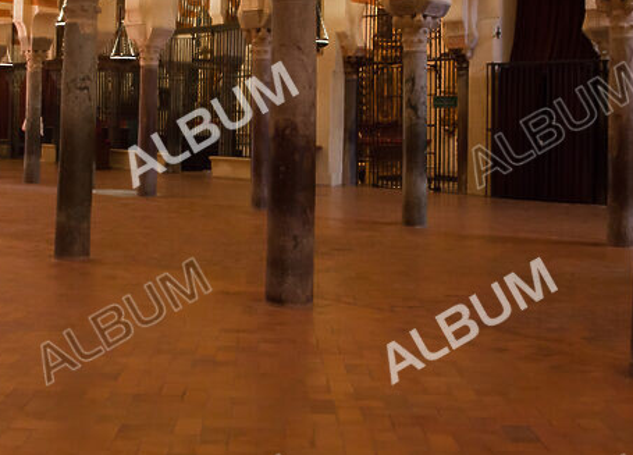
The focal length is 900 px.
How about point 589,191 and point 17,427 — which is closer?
point 17,427

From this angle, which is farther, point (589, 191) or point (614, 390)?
point (589, 191)

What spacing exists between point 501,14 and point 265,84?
20.8 feet

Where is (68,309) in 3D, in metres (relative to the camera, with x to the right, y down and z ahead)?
(-1.28, 0.42, 4.63)

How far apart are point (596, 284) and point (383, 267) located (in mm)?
1342

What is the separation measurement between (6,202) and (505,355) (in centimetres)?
751

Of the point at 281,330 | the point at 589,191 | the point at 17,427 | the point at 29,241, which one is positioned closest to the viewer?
the point at 17,427

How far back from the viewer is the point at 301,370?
147 inches

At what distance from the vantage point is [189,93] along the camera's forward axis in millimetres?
18328

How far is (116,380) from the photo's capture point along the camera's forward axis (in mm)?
3485

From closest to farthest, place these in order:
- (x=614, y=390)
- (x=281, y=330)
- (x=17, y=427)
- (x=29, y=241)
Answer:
(x=17, y=427), (x=614, y=390), (x=281, y=330), (x=29, y=241)

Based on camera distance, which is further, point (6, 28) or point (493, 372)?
point (6, 28)

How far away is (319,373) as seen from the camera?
12.2ft

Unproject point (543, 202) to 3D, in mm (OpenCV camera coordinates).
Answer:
(3137, -385, 13161)

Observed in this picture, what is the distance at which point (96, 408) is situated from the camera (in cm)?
314

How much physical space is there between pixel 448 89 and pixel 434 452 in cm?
1245

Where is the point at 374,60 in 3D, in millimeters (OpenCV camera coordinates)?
(981, -2833, 15311)

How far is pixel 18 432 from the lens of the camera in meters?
2.86

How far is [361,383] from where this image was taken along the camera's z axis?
3.61 meters

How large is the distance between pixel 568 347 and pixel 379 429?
1.54 meters

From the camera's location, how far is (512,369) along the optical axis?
391 centimetres

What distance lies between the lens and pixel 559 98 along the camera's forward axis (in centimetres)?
1371

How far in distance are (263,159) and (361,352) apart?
21.8 ft
